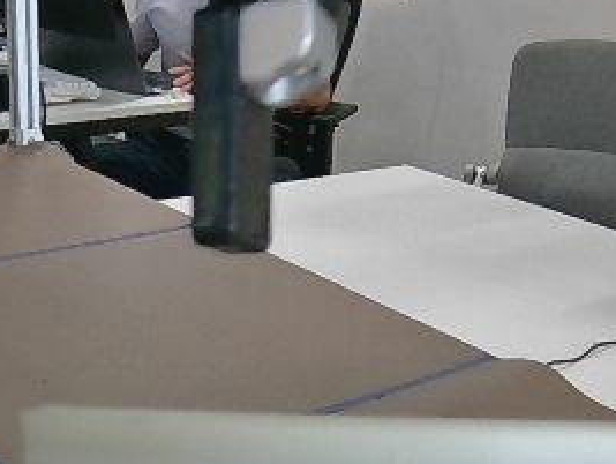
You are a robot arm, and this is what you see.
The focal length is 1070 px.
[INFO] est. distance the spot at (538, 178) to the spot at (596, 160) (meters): 0.13
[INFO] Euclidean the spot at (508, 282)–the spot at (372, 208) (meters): 0.33
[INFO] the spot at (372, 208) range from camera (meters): 1.60
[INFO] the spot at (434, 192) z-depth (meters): 1.71
